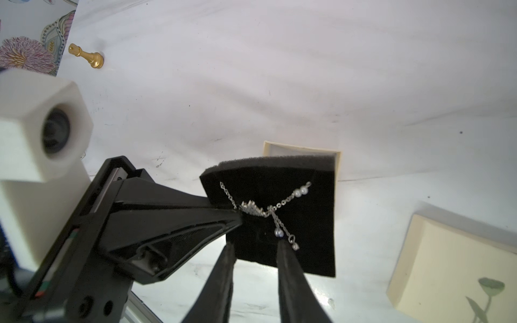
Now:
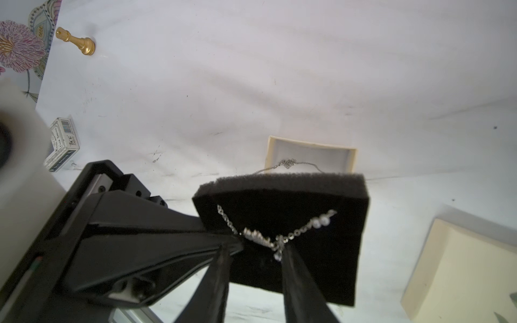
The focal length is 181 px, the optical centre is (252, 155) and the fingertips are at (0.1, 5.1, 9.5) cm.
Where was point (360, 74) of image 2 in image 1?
[344, 86]
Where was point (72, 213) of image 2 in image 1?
[98, 197]
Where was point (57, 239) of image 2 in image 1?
[89, 215]
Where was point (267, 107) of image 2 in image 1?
[263, 116]
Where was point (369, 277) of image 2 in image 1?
[358, 271]
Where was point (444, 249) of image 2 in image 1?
[421, 241]
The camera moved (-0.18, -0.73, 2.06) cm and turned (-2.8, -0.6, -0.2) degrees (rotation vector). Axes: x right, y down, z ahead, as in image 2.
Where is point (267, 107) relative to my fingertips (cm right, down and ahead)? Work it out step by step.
Same point in image 1: (263, 116)
Lens distortion: small
With the camera's turn undone = (263, 116) rotated by (2.8, 0.6, 0.2) degrees = (265, 107)
Disparity in x = 265 - 267 = -2 px, too small to triangulate
Depth by eye ~ 23.0 cm
Right of the camera ~ 1.9 cm
Down from the camera ~ -5.7 cm
From the fingertips = (right, down, depth) - fingertips = (1.9, -5.7, 23.0) - (0.1, 5.1, 9.5) = (1.8, -10.8, 13.5) cm
Between the fingers? no
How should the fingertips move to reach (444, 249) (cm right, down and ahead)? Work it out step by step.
Same point in image 1: (421, 241)
Lens distortion: small
With the camera's turn undone = (421, 241) rotated by (2.8, 0.6, 0.2) degrees = (421, 232)
Disparity in x = 421 - 444 = -23 px
Pixels from centre = 421 - 252 = 169 px
Depth = (focal length * move right - pixels from centre * move ahead) / disparity = (181 * (-0.18) - 169 * 2.06) / (-23) = (-32.58 - 348.14) / (-23) = -380.72 / (-23) = 16.6 cm
Right of the camera ~ 17.6 cm
Down from the camera ~ 8.1 cm
From the fingertips = (right, down, depth) - fingertips = (17.6, 8.1, 16.6) - (0.1, 5.1, 9.5) = (17.5, 3.0, 7.1) cm
Between the fingers? no
